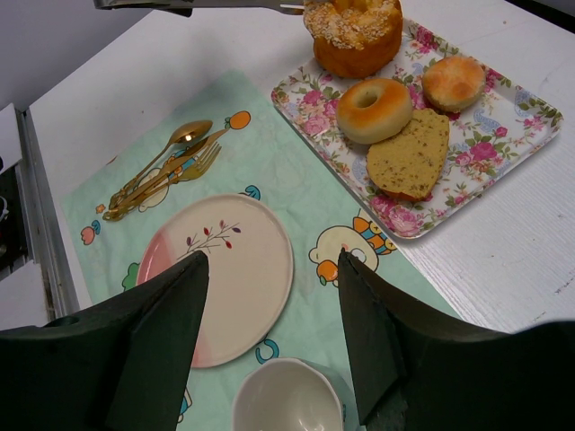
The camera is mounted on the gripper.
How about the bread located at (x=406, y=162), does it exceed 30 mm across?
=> yes
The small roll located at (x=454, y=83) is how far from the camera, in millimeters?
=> Maybe 383 mm.
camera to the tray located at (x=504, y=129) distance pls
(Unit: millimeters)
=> The tray located at (x=504, y=129) sits about 382 mm away.
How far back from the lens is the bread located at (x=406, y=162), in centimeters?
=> Its depth is about 37.9 cm.
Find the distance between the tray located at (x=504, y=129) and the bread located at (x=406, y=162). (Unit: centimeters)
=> That's roughly 11.5 cm.
